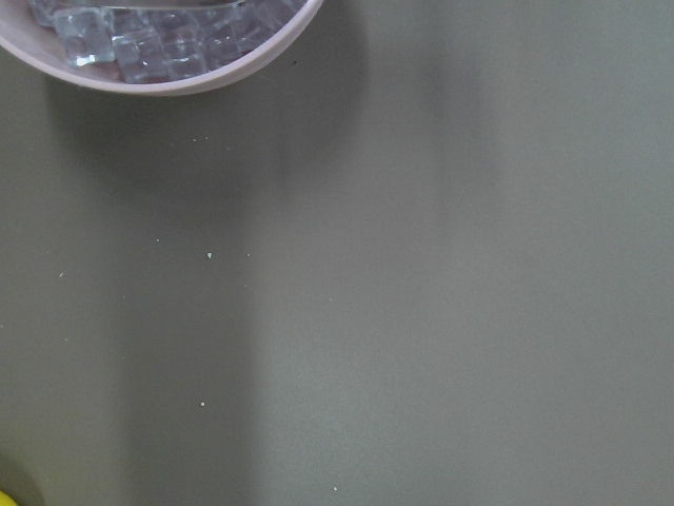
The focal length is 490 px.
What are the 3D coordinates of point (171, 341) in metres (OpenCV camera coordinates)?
(-0.111, 0.059, 0.322)

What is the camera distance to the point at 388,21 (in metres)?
0.306

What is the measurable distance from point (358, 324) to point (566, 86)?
0.658ft

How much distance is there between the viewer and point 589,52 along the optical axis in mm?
306

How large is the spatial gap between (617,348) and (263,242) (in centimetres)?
24.2

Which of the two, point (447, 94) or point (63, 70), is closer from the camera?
point (63, 70)

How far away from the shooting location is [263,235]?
316mm

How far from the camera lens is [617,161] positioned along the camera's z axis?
311mm

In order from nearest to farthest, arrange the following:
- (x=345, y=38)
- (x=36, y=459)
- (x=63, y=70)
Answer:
(x=63, y=70) < (x=345, y=38) < (x=36, y=459)

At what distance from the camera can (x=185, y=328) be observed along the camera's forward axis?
12.65 inches

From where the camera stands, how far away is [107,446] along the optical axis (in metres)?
0.328

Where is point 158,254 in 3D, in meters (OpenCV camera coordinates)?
(-0.117, 0.002, 0.318)

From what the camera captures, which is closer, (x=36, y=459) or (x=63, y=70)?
(x=63, y=70)

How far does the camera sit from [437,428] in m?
0.324

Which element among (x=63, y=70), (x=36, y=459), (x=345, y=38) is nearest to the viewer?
(x=63, y=70)

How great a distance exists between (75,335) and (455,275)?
25.4 centimetres

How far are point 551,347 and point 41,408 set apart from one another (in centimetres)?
34.2

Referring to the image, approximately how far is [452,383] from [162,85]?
0.246 meters

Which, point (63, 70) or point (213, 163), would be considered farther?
point (213, 163)

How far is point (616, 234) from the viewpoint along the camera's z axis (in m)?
0.314

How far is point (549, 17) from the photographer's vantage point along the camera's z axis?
0.305m

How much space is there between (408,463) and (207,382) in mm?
144

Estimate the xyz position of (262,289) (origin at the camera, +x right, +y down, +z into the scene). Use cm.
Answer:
(-5.0, 2.5, 31.9)
